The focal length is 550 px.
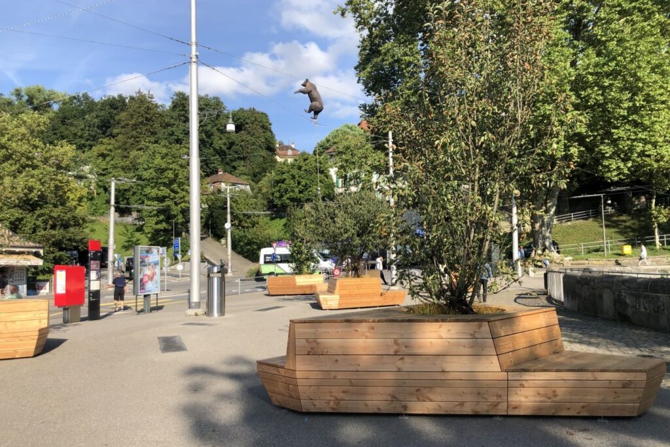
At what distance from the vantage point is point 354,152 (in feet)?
69.3

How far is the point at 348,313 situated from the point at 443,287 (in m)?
1.17

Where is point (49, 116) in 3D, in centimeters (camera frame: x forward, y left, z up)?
(6850, 3555, 1336)

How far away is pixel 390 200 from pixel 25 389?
517 cm

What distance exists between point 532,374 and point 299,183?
66906 millimetres

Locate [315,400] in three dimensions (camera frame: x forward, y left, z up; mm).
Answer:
(5117, 186, -1649)

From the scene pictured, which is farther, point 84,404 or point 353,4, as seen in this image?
point 353,4

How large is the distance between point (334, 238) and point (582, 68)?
757 inches

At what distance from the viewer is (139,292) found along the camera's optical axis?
683 inches

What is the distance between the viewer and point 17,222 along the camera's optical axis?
38156mm

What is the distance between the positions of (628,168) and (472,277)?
103 ft

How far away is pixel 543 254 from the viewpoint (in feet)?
23.3

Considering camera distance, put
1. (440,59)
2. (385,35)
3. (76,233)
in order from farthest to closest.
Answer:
(76,233), (385,35), (440,59)

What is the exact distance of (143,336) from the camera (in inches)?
418

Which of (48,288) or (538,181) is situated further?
(48,288)

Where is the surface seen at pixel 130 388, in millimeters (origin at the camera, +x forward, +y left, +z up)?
(6453, 2397, -1933)

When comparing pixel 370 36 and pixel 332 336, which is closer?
pixel 332 336

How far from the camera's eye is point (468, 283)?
6262 mm

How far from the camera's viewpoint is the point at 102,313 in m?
19.0

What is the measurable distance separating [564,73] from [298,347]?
26977mm

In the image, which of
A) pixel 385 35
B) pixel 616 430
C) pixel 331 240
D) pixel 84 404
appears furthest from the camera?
pixel 385 35

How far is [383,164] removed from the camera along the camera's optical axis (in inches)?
286

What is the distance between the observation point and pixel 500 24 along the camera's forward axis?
10.0 m
